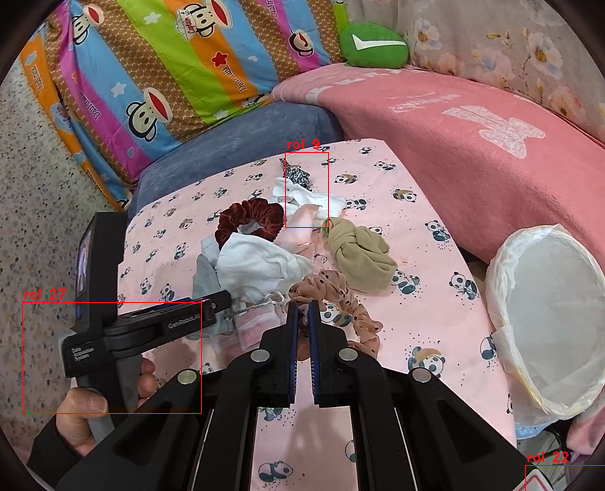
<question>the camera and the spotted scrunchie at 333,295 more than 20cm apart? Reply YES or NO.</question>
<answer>NO</answer>
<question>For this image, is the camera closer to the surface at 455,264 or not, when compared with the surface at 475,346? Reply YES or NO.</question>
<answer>NO</answer>
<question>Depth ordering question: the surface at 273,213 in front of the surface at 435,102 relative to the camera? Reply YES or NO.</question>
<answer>YES</answer>
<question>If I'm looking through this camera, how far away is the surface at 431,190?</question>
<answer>44.7cm</answer>
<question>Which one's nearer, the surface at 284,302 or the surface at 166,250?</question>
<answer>the surface at 284,302</answer>
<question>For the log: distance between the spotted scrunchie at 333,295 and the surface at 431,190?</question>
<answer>42.5cm</answer>
